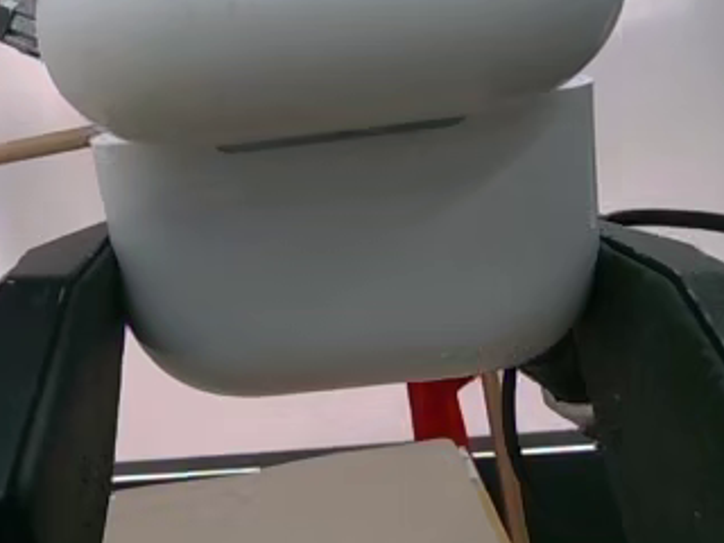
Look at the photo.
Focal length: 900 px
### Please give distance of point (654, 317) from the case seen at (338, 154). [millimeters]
32 mm

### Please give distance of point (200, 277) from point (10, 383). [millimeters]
25 mm

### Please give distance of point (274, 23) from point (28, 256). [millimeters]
37 mm

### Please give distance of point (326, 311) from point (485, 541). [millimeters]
457 mm

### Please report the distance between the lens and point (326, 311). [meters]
0.089 m

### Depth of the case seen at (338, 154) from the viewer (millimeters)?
83 mm

